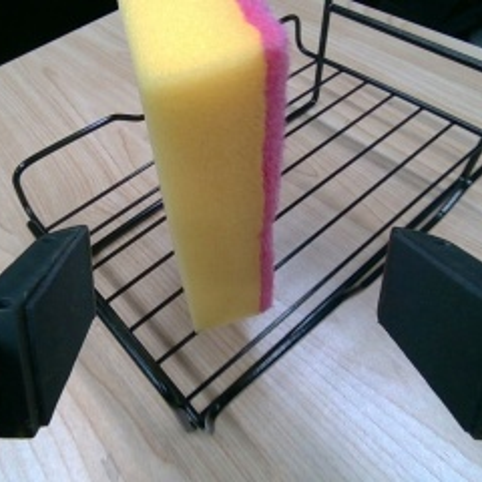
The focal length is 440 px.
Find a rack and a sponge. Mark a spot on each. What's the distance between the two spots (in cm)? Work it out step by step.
Rack: pixel (388, 157), depth ~ 25.5 cm
Sponge: pixel (207, 45), depth ~ 7.8 cm
Difference across the image ~ 11.0 cm
Depth difference = 25.5 - 7.8 = 17.7 cm
Total distance = sqrt(difference across the image**2 + depth difference**2) = sqrt(11.0**2 + 17.7**2) = 20.8 cm
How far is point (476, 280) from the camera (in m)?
0.079
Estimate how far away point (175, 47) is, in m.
0.080
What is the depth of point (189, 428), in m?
0.176
